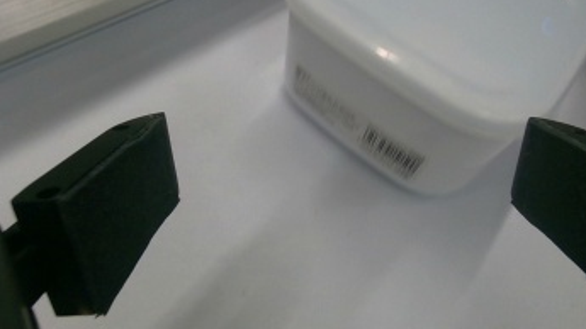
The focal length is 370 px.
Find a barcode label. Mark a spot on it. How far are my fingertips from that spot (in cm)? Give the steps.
Where the fingertips would meet: at (352, 145), depth ≈ 11.2 cm
Barcode label: at (394, 155), depth ≈ 16.0 cm
Forward = object depth - fingertip depth = 16.0 - 11.2 = 4.8 cm
Right of the fingertips ≈ 2.3 cm
Down from the fingertips ≈ 0.5 cm
Total distance = sqrt(forward^2 + right^2 + down^2) = sqrt(4.8^2 + 2.3^2 + 0.5^2) = 5.3 cm
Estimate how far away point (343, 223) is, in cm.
15.6
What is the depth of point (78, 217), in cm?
6.0
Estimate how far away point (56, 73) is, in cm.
17.7
